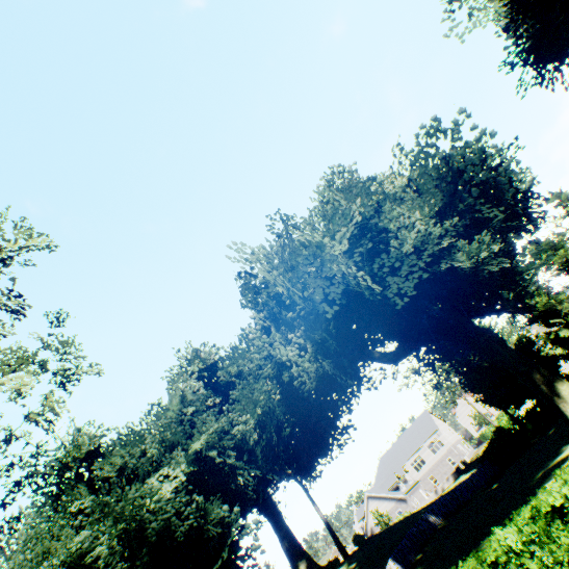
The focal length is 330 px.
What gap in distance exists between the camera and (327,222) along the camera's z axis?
66.2ft

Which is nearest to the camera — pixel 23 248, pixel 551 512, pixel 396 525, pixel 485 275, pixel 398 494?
pixel 551 512

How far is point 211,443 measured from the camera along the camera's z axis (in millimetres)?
29382

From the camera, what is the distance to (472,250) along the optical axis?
57.2 ft

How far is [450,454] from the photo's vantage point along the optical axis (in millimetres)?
61388

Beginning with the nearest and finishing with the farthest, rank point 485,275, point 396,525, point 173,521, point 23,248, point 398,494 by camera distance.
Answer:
point 23,248 → point 485,275 → point 173,521 → point 396,525 → point 398,494

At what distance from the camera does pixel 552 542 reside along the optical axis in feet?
28.5

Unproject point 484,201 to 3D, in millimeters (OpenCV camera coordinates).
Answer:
(12819, -5303, 21477)

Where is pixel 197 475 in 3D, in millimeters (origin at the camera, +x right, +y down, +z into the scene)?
(-7264, 15961, 27308)

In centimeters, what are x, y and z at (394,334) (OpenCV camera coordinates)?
(740, 339, 2225)

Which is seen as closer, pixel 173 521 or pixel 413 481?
pixel 173 521

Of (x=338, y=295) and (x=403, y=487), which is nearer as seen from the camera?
(x=338, y=295)

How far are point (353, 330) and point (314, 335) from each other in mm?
3139

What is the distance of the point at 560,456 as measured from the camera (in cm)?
1938

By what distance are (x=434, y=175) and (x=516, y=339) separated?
30823 millimetres

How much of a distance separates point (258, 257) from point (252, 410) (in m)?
15.6

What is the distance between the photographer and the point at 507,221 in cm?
2232

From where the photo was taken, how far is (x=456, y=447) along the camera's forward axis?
6117 centimetres

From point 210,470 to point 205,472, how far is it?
1054 millimetres

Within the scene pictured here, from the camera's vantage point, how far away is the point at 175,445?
30.3 metres

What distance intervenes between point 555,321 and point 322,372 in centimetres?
2868

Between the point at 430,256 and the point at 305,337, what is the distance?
30.7 ft

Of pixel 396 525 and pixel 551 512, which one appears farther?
pixel 396 525
